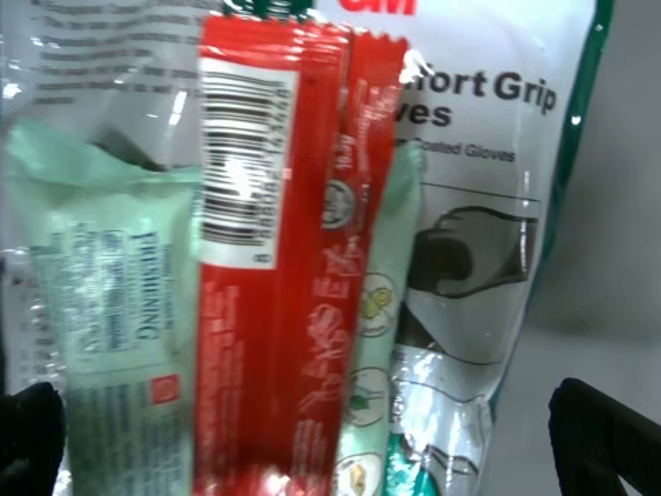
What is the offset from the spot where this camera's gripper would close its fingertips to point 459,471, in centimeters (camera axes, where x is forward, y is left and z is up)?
(1.4, -3.5, -2.0)

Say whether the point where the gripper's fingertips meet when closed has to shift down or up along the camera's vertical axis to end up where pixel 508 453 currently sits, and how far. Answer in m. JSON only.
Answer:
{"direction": "down", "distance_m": 0.024}

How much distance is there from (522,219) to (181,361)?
3.02 inches

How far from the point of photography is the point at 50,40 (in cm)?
9.6

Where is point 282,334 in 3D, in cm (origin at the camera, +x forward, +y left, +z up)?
(7.6, 0.8, -1.5)

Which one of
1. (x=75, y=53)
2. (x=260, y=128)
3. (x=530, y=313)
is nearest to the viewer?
(x=260, y=128)

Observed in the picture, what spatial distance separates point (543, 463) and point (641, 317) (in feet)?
0.16

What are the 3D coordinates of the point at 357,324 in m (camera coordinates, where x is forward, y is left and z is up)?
(0.081, -0.005, -0.014)

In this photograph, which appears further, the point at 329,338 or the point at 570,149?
the point at 570,149

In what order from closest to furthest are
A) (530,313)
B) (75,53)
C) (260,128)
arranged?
(260,128)
(75,53)
(530,313)

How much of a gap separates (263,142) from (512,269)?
0.06m

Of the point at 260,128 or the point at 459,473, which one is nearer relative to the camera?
the point at 260,128

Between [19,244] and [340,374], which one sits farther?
[19,244]

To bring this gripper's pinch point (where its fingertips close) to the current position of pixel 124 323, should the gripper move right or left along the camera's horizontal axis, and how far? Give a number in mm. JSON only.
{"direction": "left", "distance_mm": 33}

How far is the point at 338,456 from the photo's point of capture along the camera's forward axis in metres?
0.09

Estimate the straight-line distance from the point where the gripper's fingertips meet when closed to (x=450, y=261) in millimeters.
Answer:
44

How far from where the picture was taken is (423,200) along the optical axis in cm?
10.0

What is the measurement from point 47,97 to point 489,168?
9.8 centimetres

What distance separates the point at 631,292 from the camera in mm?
118

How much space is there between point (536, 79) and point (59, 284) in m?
0.10

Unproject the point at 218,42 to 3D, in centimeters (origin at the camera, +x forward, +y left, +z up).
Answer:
(6.9, 1.8, 3.2)

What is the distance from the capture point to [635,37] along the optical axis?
0.10 m

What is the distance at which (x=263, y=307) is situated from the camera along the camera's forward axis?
0.246 feet

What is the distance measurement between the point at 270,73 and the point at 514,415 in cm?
10.9

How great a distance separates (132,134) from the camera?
3.80 inches

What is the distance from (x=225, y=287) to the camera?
7.4 centimetres

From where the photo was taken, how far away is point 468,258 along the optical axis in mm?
101
